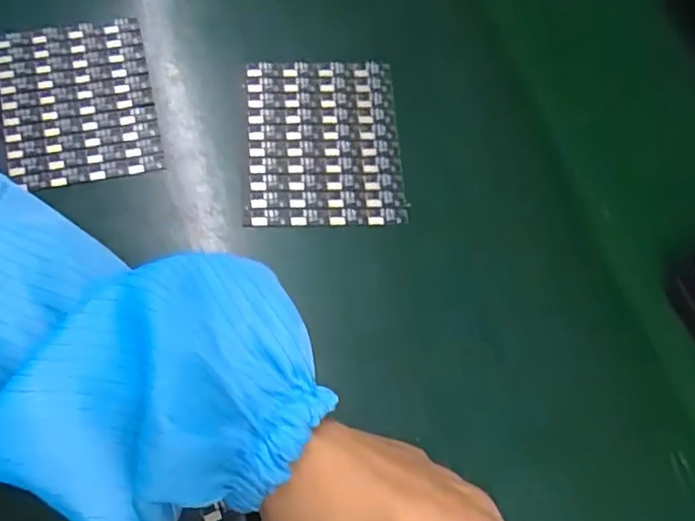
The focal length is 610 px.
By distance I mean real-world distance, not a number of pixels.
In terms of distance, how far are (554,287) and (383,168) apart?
0.104 metres

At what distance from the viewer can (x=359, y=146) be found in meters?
0.335

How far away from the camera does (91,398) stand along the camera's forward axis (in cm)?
18.9

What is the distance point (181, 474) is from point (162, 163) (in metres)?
0.186

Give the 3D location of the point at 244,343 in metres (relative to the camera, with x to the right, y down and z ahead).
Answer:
(-0.036, 0.029, 0.207)

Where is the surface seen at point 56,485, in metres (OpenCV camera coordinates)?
(-0.101, 0.078, 0.192)

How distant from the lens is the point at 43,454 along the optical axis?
19.1cm

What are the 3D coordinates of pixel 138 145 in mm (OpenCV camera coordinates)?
(-109, -60, 313)

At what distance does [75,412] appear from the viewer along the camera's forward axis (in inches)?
7.45

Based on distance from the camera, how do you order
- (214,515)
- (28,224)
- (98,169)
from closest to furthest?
(28,224) → (214,515) → (98,169)

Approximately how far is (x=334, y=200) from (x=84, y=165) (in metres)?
0.129

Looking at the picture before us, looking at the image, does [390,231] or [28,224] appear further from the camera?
[390,231]

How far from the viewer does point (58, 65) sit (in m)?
0.323

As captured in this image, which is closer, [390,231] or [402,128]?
[390,231]

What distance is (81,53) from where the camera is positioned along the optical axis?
327 mm

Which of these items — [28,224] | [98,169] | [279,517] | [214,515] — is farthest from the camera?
[98,169]

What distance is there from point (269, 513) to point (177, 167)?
19.1 cm

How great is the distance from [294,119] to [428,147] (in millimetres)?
374

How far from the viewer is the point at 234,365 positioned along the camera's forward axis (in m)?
0.199

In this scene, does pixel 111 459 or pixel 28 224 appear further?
pixel 28 224

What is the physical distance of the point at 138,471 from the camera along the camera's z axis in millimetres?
174

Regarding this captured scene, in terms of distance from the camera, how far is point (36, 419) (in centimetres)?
18.9

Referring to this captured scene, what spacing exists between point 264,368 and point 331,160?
0.152 m
